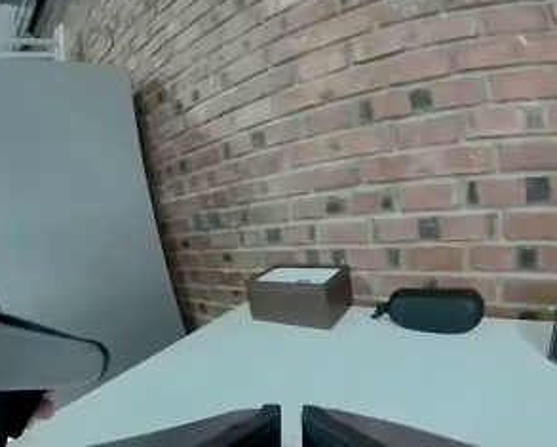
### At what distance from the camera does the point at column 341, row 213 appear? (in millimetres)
590 mm, roughly.

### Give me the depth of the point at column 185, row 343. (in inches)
The camera is 21.9 in from the point at column 185, row 343.

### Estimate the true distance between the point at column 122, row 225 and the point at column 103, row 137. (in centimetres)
roughly 25.1 cm

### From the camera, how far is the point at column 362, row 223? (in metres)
The camera is 0.567 m from the point at column 362, row 223.

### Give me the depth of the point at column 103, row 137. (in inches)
Close to 29.0 in.

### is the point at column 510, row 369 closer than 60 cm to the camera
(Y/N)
Y

